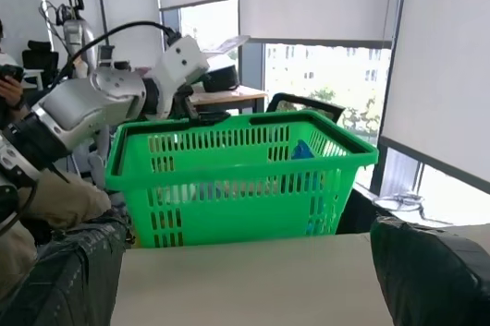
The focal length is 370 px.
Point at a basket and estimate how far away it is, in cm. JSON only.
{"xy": [279, 196], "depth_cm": 54.1}
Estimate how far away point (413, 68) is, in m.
1.030
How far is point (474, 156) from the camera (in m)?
0.858
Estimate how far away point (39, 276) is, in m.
0.066
